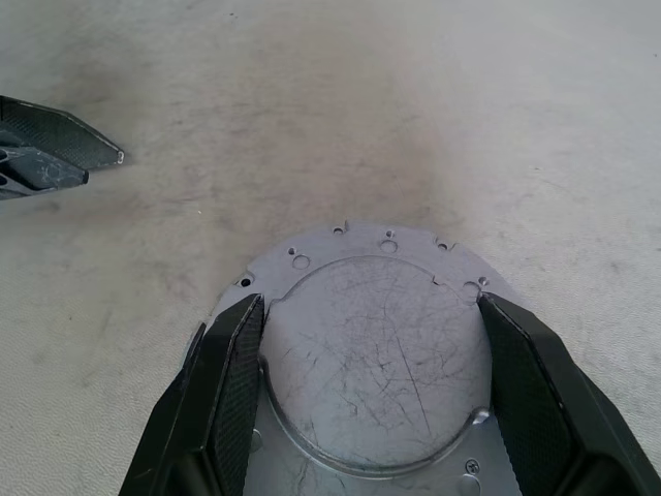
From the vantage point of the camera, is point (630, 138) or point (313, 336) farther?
point (630, 138)

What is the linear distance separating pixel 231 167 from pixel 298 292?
0.080 meters

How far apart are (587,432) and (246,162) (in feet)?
0.469

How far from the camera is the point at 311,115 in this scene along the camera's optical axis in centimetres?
18.0

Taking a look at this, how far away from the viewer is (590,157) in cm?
15.6

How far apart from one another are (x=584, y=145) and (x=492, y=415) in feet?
0.404

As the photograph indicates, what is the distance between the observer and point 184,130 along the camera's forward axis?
0.592 feet

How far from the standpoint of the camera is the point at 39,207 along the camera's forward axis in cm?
16.3

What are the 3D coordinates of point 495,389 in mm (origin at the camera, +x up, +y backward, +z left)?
(-33, -92, -39)

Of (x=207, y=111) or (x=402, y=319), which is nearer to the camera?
(x=402, y=319)

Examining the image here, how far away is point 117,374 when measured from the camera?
122 mm

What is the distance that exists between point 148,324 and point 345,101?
12.5 centimetres

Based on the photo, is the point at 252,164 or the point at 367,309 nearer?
the point at 367,309

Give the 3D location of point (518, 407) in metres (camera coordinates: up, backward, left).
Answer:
(-0.032, -0.080, -0.039)

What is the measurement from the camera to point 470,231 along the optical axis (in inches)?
5.63

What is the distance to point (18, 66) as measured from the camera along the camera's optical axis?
21.7cm

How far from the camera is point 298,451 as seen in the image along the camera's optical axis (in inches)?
3.49
